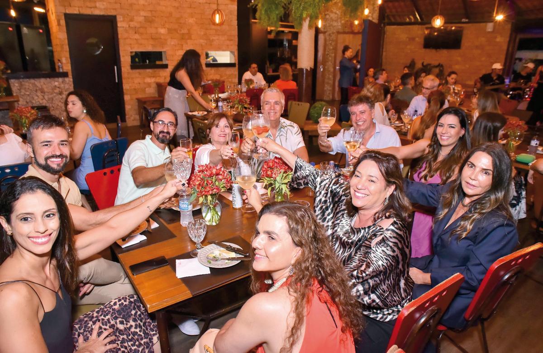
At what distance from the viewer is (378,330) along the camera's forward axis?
1970 millimetres

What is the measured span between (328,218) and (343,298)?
0.95 meters

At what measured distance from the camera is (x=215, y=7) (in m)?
10.7

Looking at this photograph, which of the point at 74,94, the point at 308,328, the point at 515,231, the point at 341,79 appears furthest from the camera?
the point at 341,79

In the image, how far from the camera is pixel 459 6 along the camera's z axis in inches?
529

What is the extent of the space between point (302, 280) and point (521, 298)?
118 inches

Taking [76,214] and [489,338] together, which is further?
[489,338]

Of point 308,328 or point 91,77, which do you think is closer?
point 308,328

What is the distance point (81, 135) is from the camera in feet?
13.2

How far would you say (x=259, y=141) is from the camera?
2.86m

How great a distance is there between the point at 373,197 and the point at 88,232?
65.3 inches

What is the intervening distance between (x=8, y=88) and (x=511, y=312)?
8.60 meters

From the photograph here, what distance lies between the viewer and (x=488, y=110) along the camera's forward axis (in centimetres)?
455

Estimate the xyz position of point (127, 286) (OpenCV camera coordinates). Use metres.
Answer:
(-1.01, 0.78, 2.55)

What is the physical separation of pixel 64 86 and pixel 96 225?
7766 mm

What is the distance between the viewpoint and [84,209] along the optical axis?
2.52 meters

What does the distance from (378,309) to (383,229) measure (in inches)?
17.9

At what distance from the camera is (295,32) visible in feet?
43.7

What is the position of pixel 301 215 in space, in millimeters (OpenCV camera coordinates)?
(129, 167, 1560)

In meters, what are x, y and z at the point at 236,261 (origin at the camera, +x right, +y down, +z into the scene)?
(-0.21, 0.50, 2.13)

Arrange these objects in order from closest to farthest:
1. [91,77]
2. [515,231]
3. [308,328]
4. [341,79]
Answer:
[308,328] → [515,231] → [91,77] → [341,79]

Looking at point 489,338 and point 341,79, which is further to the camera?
point 341,79

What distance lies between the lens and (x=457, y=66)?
14.0 meters
